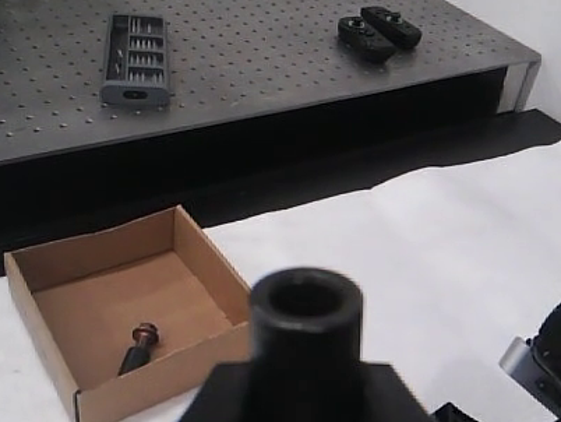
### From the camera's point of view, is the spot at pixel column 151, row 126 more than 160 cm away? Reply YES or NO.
NO

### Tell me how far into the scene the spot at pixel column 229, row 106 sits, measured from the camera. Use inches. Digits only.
29.0

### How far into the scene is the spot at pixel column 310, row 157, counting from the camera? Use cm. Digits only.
80.0

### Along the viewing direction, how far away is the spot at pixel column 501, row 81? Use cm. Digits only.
92.4

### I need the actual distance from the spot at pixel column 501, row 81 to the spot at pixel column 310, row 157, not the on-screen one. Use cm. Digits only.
31.0

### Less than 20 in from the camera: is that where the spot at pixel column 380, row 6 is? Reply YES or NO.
NO

